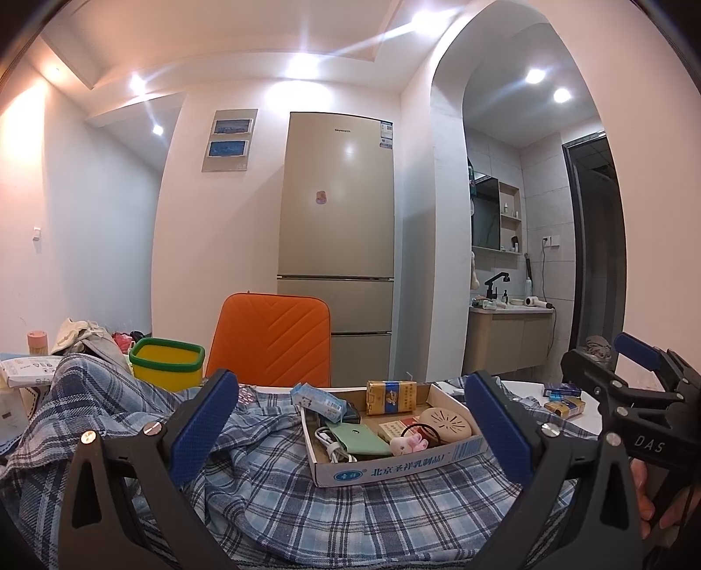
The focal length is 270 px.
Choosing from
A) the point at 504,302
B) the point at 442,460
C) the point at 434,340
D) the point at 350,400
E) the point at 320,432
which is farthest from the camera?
the point at 504,302

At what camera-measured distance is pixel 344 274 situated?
1.163 m

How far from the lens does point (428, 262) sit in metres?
1.402

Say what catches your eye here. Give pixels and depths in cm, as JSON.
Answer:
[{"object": "small pink plush toy", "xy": [407, 444], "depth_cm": 28.2}, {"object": "shallow cardboard box", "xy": [394, 463], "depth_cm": 25.2}, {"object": "blue plaid cloth", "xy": [306, 504], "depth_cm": 21.0}]

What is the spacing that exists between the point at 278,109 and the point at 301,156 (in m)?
0.836

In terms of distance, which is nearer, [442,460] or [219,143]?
[442,460]

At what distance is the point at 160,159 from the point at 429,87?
3.052 meters

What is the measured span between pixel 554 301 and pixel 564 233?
54.4 cm

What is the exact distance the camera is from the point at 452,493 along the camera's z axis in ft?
0.727

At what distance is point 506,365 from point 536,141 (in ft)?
6.403

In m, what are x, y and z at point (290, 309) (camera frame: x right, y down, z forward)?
(-0.162, 0.047, 0.730)

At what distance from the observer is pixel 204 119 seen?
141.8 cm

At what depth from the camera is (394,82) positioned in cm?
153.1

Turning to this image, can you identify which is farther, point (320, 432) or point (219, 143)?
point (219, 143)

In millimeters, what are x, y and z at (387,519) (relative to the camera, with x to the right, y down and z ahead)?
(37, 222, 192)

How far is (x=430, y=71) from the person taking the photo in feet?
3.930

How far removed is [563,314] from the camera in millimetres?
1554

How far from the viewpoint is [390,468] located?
0.252 metres
